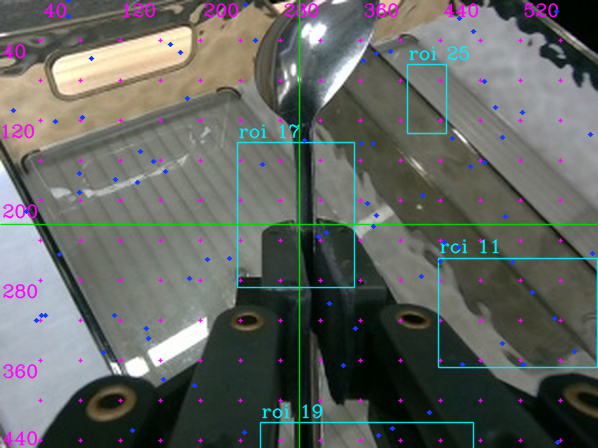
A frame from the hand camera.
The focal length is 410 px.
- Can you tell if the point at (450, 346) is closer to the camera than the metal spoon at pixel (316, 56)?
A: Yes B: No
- A
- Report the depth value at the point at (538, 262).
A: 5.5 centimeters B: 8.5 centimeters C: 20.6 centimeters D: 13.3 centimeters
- C
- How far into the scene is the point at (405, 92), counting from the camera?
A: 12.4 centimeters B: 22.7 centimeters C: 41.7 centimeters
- B
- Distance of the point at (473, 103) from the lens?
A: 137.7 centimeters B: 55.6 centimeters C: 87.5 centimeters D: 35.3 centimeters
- D
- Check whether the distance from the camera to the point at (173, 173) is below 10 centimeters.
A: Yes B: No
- B
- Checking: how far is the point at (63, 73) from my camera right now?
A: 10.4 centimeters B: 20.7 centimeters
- B
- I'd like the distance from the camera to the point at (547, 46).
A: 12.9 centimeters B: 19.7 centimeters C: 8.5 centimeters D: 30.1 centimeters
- D
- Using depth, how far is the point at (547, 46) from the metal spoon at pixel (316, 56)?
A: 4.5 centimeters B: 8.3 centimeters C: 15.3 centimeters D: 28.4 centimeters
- D
